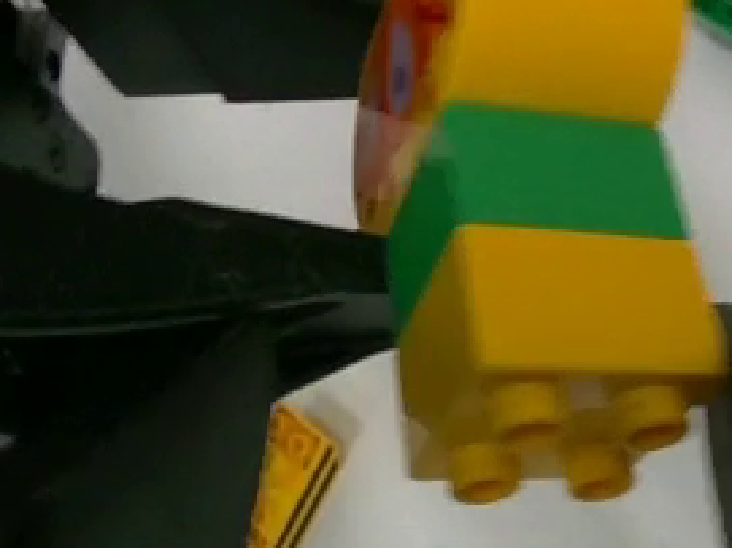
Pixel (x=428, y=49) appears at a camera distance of 14.7 centimetres.
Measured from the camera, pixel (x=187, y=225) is 14.7 centimetres away.
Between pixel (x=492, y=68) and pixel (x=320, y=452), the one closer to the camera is pixel (x=492, y=68).
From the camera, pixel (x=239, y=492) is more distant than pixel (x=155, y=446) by 2.7 centimetres.
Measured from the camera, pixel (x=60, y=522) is 8.9 centimetres away.
